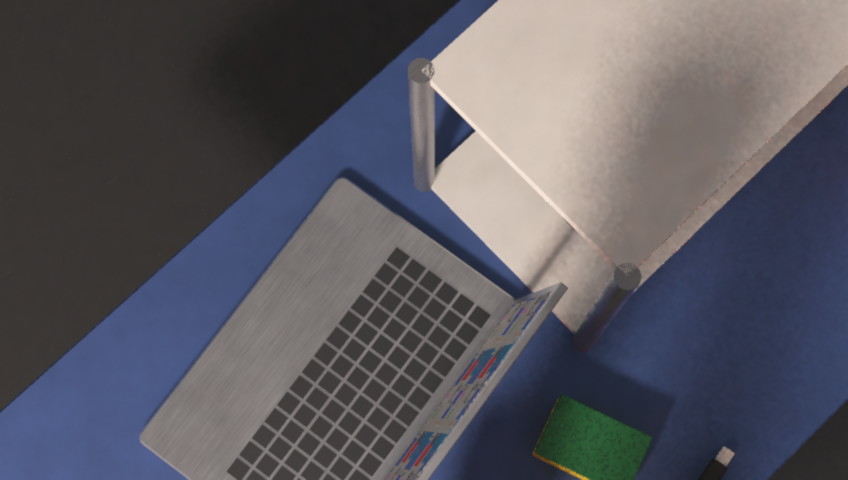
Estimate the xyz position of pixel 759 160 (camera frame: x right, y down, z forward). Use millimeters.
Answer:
(323, -77, 1409)

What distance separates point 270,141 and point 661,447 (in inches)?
35.89

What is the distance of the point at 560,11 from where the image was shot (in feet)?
3.63

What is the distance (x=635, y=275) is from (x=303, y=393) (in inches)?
16.53

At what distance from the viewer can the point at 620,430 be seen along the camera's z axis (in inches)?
52.31

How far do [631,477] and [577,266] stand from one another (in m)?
0.20

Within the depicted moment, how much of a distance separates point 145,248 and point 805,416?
3.373 ft

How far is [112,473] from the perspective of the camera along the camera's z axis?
1363 mm

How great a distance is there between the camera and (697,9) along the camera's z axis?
1105 mm

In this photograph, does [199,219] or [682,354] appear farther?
[199,219]

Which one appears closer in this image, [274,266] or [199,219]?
[274,266]

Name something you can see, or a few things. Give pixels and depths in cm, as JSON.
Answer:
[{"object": "sponge", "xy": [590, 443], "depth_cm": 132.6}]

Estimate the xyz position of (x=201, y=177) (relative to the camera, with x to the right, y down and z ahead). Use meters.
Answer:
(-0.316, -0.089, 2.079)

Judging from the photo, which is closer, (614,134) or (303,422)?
(614,134)

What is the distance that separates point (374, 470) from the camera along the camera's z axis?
1.35m

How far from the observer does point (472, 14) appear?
1457 mm

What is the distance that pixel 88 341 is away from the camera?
1.39m

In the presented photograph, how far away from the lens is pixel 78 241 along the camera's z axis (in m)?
2.06
